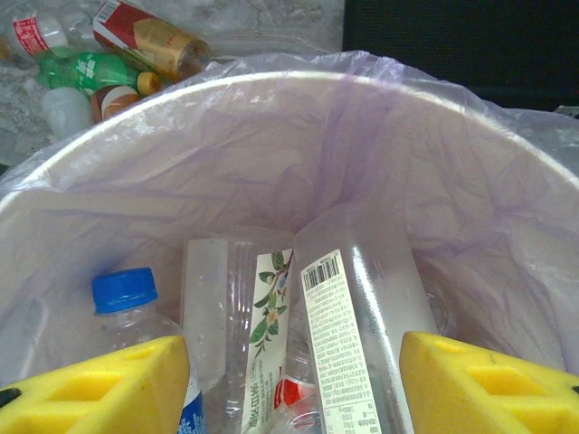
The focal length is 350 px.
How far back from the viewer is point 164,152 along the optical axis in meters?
0.14

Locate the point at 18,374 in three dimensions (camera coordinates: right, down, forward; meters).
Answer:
(-0.118, 0.068, 0.152)

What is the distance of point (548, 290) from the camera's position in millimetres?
131

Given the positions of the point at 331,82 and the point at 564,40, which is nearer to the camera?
the point at 331,82

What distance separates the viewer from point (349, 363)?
0.546 feet

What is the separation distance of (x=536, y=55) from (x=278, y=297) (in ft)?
1.27

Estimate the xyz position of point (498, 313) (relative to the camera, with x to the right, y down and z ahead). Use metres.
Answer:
(0.103, 0.048, 0.174)

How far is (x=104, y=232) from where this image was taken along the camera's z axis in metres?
0.17

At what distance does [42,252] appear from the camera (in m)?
0.15

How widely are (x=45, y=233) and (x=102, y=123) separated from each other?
0.05 m

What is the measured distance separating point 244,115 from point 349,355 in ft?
0.39

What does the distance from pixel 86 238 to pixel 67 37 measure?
45.6cm

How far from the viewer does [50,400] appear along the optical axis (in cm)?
6.1

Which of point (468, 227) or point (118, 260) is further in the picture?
point (118, 260)

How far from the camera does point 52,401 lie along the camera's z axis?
61 mm

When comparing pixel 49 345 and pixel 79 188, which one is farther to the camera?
pixel 49 345

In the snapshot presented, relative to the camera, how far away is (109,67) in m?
0.44

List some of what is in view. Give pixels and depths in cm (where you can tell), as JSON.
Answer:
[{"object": "white barcode label", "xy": [348, 334], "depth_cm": 17.0}, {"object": "blue-capped clear bottle", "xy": [123, 291]}]
